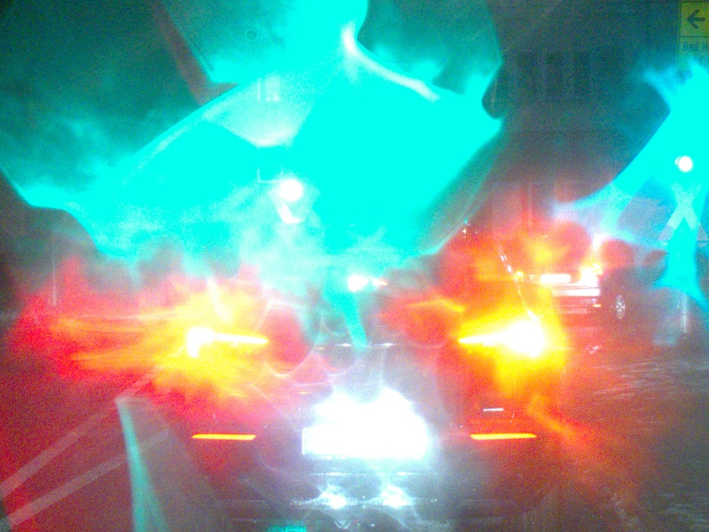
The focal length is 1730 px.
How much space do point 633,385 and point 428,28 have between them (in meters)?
32.5

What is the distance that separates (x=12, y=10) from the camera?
6380 cm

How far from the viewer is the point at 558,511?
7352 millimetres

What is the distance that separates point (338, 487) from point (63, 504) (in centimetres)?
334

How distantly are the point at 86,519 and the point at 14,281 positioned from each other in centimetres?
3897

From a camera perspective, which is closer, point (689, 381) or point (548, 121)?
point (689, 381)

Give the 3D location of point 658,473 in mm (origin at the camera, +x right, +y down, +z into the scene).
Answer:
(1878, 1272, 10645)

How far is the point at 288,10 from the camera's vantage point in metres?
49.1

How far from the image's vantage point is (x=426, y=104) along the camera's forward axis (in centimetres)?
4830

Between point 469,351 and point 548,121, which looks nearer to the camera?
point 469,351

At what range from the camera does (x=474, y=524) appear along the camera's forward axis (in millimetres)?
7189

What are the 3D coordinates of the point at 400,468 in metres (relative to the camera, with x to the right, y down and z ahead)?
(0.19, 0.84, 7.20)

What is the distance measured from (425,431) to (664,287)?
18.6 m

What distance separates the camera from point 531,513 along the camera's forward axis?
285 inches

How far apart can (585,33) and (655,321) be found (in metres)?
23.2

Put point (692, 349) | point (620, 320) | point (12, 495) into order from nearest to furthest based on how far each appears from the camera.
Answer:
1. point (12, 495)
2. point (692, 349)
3. point (620, 320)

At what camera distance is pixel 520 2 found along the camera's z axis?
157 ft

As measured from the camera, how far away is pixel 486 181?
48.0 metres

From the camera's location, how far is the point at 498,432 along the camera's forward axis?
23.8ft

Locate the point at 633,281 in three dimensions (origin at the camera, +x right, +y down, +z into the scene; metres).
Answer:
(4.12, 0.23, 25.43)

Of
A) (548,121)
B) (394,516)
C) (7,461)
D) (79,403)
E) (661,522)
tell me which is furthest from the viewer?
(548,121)

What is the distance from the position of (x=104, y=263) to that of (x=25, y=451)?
35117mm

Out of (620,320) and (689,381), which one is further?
(620,320)
